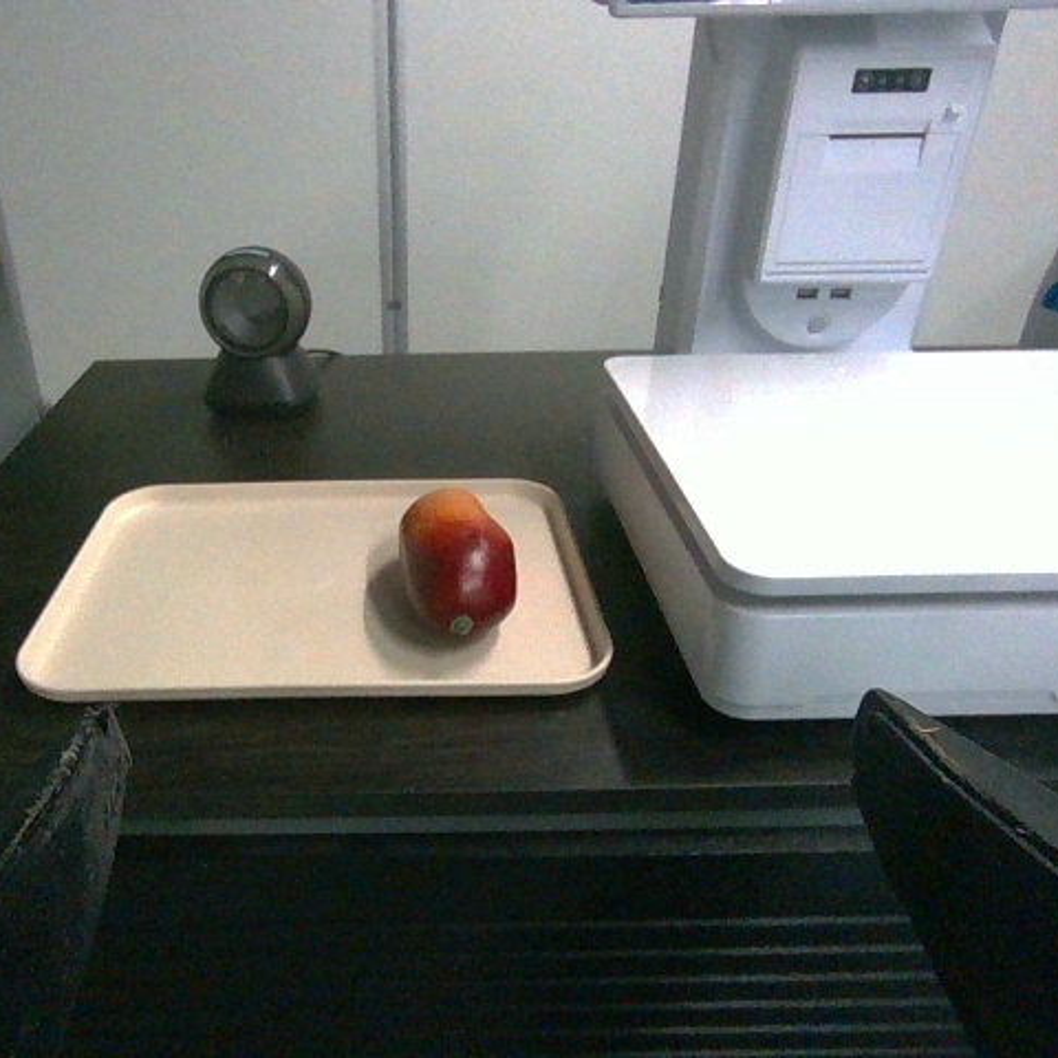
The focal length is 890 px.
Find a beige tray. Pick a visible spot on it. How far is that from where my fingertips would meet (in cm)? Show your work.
Where the fingertips would meet: pixel (483, 748), depth ≈ 10.0 cm
Beige tray: pixel (199, 589), depth ≈ 51.1 cm
Forward = object depth − fingertip depth = 51.1 − 10.0 = 41.1 cm
Right of the fingertips ≈ -12.8 cm
Down from the fingertips ≈ 0.1 cm
Distance = √(forward² + right² + down²) = √(41.1² + (-12.8)² + 0.1²) = 43.0 cm
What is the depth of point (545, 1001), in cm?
42.7
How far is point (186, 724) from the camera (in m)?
0.42
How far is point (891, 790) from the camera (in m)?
0.09
